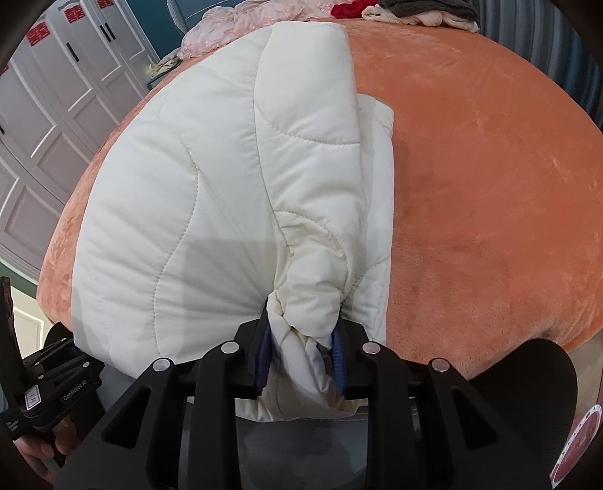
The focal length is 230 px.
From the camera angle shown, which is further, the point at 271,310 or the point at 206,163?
the point at 206,163

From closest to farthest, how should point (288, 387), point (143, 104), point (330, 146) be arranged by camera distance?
point (288, 387) → point (330, 146) → point (143, 104)

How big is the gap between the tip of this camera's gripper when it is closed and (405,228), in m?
0.095

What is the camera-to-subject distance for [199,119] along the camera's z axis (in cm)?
12.1

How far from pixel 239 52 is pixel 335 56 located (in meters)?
0.079

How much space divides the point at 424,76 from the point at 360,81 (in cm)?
12.3

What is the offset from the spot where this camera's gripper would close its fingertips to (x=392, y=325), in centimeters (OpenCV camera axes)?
(5.8, 1.6, 0.7)

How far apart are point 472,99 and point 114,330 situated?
1.619ft

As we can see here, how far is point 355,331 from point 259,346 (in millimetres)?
38

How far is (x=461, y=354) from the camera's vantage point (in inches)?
4.45

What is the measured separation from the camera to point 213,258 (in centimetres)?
11.4

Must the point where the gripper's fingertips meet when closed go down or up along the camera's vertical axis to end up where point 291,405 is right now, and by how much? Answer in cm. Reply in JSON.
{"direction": "down", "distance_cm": 3.7}

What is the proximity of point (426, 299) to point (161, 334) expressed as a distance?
0.165 meters

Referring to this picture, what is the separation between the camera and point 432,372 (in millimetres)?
58

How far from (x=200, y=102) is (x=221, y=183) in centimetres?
6.8

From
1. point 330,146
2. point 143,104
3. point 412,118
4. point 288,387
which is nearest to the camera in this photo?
point 288,387

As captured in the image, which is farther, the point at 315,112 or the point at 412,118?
the point at 412,118

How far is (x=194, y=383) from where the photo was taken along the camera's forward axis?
63 millimetres

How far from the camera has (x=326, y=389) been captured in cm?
8.6

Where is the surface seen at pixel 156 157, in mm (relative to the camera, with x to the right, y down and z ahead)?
(-97, -59, 126)

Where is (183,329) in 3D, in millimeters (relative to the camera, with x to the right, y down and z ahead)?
(-65, 46, 110)

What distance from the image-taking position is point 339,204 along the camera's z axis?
0.103 m

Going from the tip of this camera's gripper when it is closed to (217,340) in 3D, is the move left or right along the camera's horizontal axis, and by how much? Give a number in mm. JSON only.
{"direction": "left", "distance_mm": 47}

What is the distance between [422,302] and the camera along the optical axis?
13.5 cm

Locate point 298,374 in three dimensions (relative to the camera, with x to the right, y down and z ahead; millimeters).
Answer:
(-1, 52, 84)

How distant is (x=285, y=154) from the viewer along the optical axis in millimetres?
110

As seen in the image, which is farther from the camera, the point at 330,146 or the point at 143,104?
the point at 143,104
